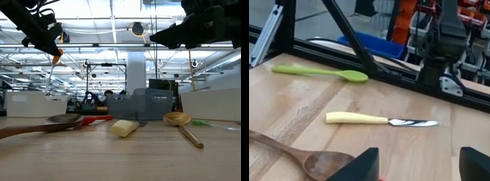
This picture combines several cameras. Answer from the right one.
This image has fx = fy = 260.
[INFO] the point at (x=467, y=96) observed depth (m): 0.610
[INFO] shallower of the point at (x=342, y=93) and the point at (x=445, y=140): point at (x=445, y=140)
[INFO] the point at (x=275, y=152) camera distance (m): 0.357
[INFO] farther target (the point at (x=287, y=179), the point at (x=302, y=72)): point at (x=302, y=72)
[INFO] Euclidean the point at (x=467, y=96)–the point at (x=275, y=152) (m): 0.445
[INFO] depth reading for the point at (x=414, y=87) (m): 0.612
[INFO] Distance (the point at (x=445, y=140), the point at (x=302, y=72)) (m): 0.327
